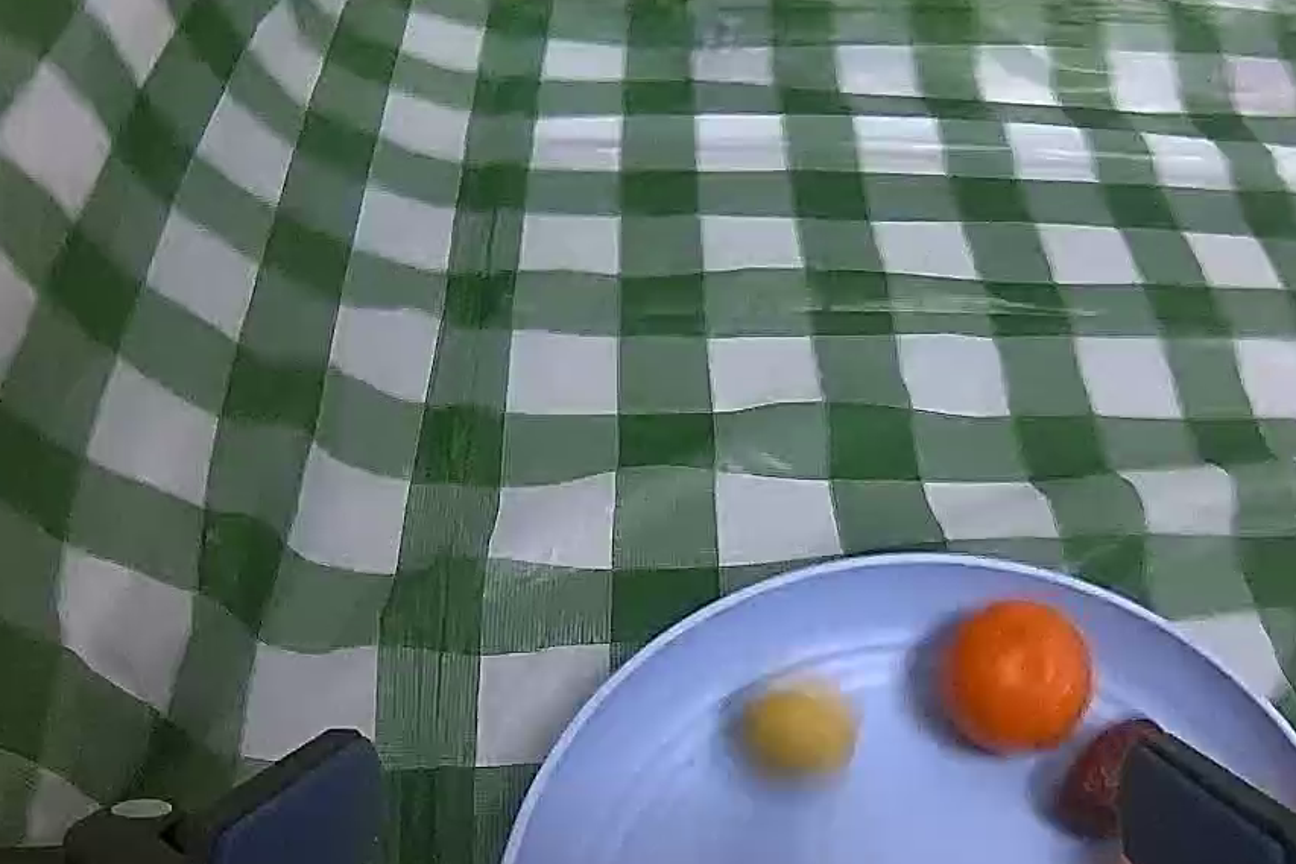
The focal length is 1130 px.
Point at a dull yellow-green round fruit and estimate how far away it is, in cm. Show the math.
Location: (795, 726)
Edges: (737, 727), (857, 727)
Span in pixels = 857 - 737 = 120 px
True span ≈ 2.8 cm
Distance from the camera = focal length × true span / span in pixels = 1130 × 2.8 / 120 = 26.4 cm
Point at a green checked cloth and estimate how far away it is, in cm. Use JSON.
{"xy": [593, 40], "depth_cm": 45.3}
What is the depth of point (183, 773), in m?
0.222
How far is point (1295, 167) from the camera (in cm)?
43.7
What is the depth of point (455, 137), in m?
0.398
